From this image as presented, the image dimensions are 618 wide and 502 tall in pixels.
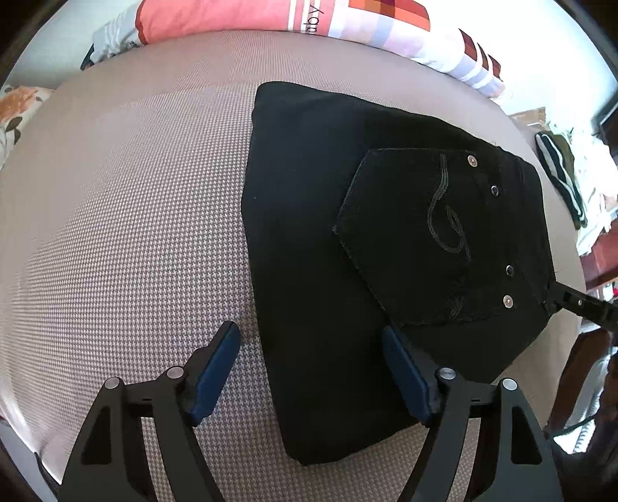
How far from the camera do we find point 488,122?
0.318 meters

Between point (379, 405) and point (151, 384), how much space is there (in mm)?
105

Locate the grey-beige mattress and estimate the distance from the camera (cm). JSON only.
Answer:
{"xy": [135, 212], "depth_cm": 12.8}

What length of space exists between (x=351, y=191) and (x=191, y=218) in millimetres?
100

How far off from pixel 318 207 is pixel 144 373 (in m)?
0.140

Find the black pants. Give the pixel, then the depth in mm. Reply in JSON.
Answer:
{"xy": [367, 263], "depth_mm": 125}

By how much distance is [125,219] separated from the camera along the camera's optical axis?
0.410 ft

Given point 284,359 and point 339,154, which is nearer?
point 284,359

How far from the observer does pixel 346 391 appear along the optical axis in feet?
0.342

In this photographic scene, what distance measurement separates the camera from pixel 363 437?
96mm

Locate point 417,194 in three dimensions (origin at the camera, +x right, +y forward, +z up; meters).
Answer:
(0.069, 0.137, 0.042)

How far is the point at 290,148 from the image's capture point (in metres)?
0.139

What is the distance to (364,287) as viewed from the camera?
122mm

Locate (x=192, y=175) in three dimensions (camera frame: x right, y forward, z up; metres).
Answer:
(-0.083, 0.146, 0.060)

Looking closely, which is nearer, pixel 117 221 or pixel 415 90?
pixel 117 221

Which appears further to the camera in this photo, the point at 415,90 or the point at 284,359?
the point at 415,90

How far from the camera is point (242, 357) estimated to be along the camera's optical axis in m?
0.114

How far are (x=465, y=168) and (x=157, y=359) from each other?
0.246 m

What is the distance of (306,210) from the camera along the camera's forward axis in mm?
131
